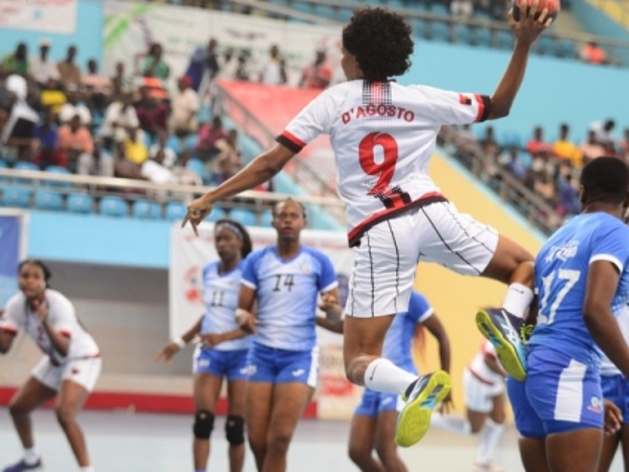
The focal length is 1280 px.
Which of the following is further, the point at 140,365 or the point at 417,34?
the point at 417,34

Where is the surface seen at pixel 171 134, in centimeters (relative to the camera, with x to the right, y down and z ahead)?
(-236, -168, 2116)

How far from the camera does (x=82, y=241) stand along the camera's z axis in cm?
1820

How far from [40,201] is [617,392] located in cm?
1272

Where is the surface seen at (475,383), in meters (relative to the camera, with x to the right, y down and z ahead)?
(1.76, 1.62, 13.98)

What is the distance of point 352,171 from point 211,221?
13.0 metres

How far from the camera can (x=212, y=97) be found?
22.2m

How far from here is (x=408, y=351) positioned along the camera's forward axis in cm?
1005

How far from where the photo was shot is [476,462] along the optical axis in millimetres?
13913

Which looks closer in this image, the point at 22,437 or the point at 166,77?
the point at 22,437

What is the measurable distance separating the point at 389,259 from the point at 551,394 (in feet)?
3.32

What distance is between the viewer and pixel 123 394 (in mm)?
19297

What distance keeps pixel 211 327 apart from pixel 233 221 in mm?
881

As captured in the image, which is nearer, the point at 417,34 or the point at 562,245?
the point at 562,245

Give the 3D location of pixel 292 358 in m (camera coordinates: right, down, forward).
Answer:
(-0.15, 0.88, 9.23)

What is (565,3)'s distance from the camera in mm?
30869

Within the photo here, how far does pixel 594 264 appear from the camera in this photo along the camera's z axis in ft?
18.5

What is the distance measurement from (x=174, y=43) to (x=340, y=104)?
1707cm

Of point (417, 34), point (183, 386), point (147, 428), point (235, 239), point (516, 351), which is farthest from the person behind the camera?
point (417, 34)

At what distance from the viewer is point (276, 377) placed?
9.21m

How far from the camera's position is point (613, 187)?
600cm

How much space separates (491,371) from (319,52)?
10.7 m

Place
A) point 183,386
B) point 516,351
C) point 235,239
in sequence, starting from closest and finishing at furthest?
point 516,351 < point 235,239 < point 183,386
